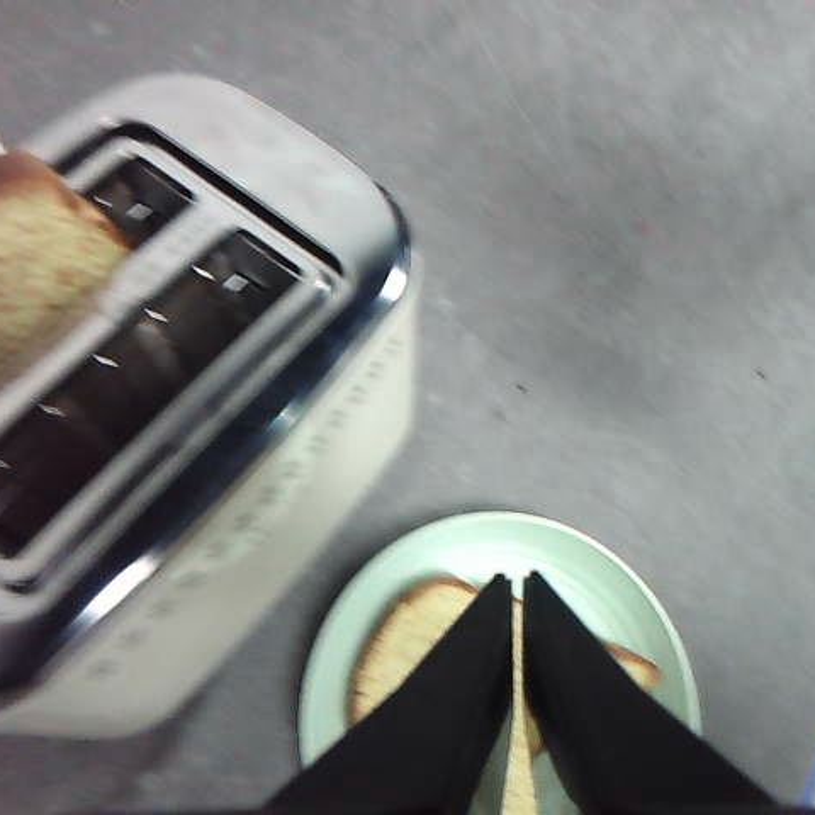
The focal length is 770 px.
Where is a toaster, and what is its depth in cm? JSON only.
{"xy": [218, 510], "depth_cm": 26.6}
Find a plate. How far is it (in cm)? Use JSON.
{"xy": [617, 584], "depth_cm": 44.2}
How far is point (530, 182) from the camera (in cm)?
56.9
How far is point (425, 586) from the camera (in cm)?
41.9
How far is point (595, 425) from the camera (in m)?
0.496
